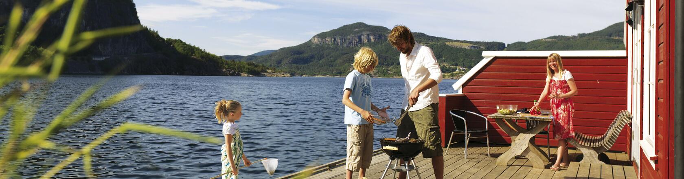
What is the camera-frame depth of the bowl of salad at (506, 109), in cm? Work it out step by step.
Opposite edges: (496, 108), (517, 108)
Actual span parallel to the image plane ≈ 22.4 cm
Span in the image = 517 - 496 = 21 px
Focal length ≈ 520 px
Distance = focal length · actual span / span in the image = 520 · 22.4 / 21 = 554.7 cm
